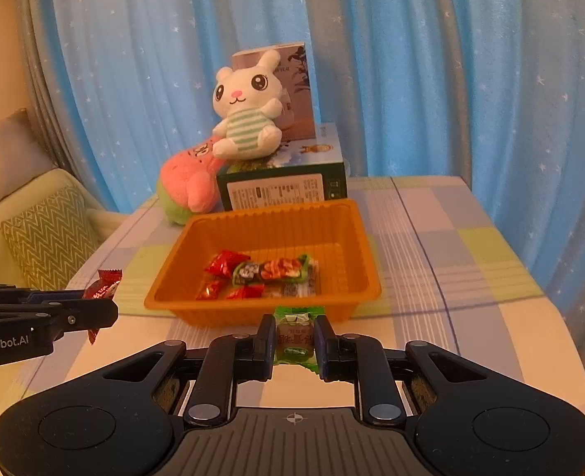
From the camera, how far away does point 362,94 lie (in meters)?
0.64

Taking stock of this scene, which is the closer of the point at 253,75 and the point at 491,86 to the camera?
the point at 253,75

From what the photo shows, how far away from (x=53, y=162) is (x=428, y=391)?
65.39 inches

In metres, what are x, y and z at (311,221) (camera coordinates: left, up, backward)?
(-0.029, 0.026, -0.476)

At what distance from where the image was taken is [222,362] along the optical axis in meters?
0.08

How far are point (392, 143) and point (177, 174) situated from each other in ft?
1.73

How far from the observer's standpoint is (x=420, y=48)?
557mm

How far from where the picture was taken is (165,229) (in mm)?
608

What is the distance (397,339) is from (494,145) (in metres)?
0.58

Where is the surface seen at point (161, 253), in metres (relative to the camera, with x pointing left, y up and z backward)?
(0.243, -0.027, -0.538)

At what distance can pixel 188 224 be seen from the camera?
1.560 ft

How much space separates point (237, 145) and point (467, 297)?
40.1 centimetres

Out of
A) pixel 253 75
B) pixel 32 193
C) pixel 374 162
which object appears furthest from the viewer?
pixel 32 193

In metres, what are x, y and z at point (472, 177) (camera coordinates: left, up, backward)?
(-0.410, 0.142, -0.612)

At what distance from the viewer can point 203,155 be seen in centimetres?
58.8

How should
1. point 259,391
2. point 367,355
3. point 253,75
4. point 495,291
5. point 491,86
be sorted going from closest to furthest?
point 367,355
point 259,391
point 495,291
point 253,75
point 491,86

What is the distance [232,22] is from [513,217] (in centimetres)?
90.0

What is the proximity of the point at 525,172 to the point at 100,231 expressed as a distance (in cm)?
153.3

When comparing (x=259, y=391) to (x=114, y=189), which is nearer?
(x=259, y=391)

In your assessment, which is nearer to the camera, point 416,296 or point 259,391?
point 259,391

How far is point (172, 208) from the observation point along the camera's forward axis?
571mm

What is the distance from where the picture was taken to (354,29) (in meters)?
0.55

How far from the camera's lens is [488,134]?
59.7 centimetres
